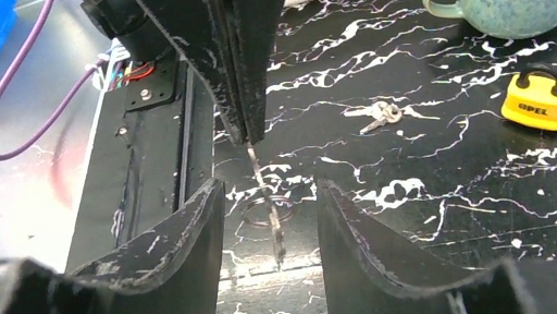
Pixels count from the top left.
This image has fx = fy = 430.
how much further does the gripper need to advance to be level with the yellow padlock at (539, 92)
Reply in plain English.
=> 162 mm from the fingertips.
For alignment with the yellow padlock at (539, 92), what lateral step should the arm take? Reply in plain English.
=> 217 mm right.
